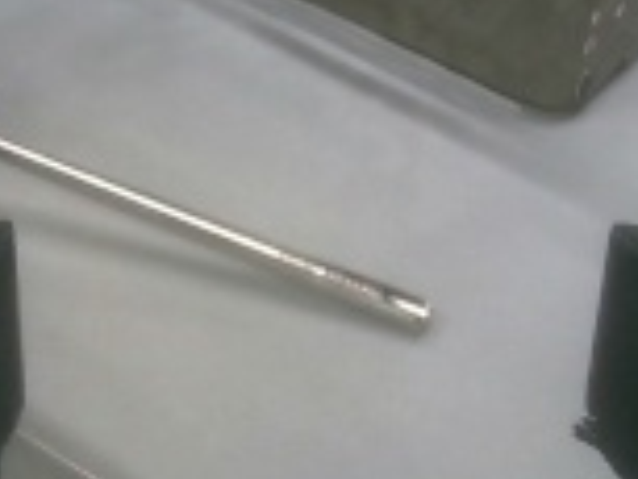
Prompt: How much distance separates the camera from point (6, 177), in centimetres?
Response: 27.0cm

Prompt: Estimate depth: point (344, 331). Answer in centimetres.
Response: 22.7cm

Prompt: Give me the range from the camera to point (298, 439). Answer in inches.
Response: 8.1in

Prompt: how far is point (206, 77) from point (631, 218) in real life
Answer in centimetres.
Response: 13.8cm

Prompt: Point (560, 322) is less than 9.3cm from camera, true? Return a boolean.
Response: false

